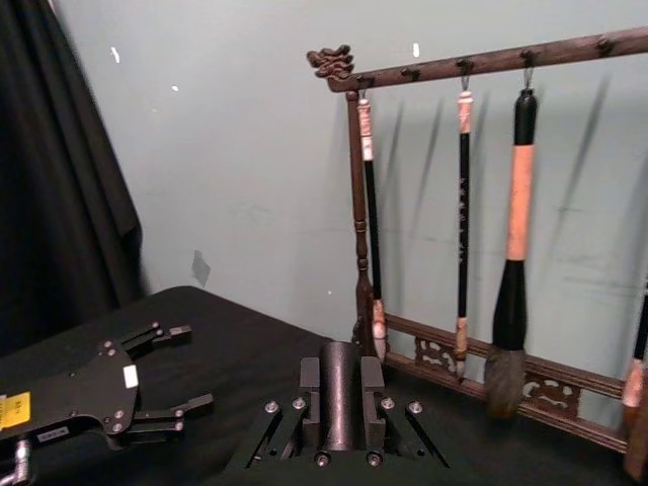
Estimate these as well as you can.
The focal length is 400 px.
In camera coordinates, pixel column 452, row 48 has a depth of 344 mm.
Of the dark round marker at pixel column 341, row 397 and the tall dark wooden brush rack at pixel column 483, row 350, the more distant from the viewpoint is the tall dark wooden brush rack.
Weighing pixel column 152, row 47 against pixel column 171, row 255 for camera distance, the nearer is pixel column 152, row 47.
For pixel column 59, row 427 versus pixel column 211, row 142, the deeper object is pixel column 211, row 142.
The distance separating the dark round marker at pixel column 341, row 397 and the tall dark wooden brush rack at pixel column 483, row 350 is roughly 240 mm.
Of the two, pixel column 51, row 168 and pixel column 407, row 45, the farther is pixel column 51, row 168.
